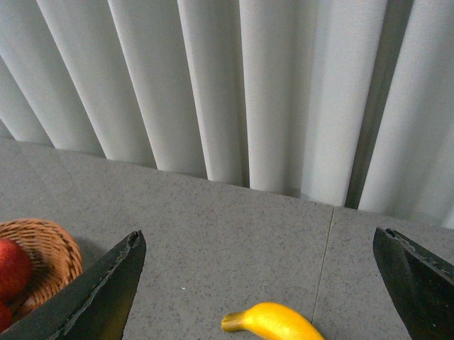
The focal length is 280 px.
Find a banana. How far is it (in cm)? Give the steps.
Position in the image: (270, 320)
Opposite edges: (222, 320), (307, 320)
Span in pixels = 307 − 222 = 85 px
Physical span ≈ 8.8 cm
Depth = focal length × physical span / span in pixels = 280 × 8.8 / 85 = 29.0 cm
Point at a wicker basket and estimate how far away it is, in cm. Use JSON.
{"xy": [52, 251], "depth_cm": 35.9}
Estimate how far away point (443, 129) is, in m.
0.342
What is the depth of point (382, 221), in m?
0.398
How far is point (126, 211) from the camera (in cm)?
46.6
